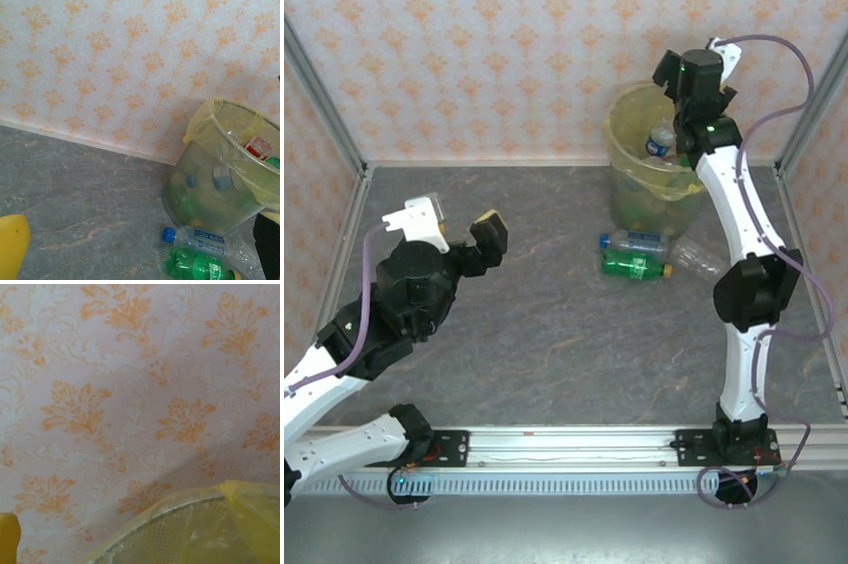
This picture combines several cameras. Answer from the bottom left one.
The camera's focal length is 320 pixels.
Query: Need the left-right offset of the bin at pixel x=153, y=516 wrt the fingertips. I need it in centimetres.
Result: left 2.0 cm
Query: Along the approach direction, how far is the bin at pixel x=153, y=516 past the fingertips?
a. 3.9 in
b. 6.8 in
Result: a.
